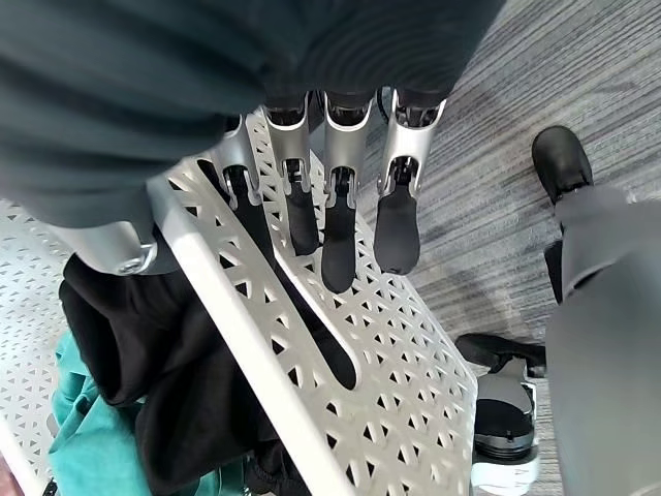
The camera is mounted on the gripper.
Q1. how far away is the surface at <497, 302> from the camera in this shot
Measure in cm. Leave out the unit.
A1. 66.8

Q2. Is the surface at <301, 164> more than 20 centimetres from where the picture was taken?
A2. No

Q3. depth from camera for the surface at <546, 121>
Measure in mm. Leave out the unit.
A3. 537

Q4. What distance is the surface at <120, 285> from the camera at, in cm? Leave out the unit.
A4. 14.4

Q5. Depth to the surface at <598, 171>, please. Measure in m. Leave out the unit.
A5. 0.525

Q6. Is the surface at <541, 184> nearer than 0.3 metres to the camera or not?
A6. No

